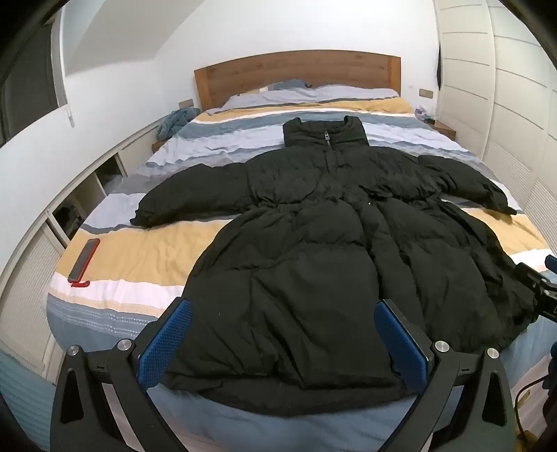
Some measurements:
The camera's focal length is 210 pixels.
the spot at pixel (171, 320) range from camera:
8.2 cm
the spot at pixel (264, 264) camera depth:
28.0 cm
the spot at pixel (128, 168) vs the spot at pixel (259, 313) farther:
the spot at pixel (128, 168)
estimated 3D distance, the spot at pixel (150, 75) to the spot at pixel (171, 320):
237.5 cm
the spot at pixel (250, 69) → the spot at pixel (128, 168) length:
134.8 cm
camera range to the spot at pixel (389, 167):
51.8 cm
the spot at pixel (150, 75) distance to camera:
133.7 cm
the spot at pixel (259, 313) to the spot at pixel (389, 167) dist:
51.3 cm
